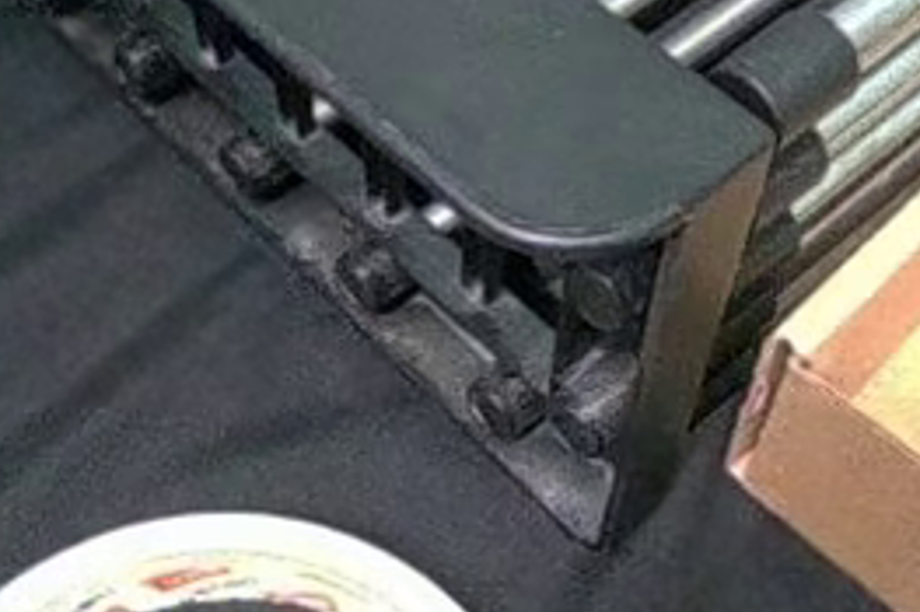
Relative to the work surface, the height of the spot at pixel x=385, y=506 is 0cm.
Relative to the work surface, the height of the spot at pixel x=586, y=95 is 9cm.
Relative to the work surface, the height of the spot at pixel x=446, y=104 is 9cm.
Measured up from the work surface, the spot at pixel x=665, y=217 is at 9cm.
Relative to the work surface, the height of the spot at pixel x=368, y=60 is 9cm.
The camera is 19cm above the work surface.
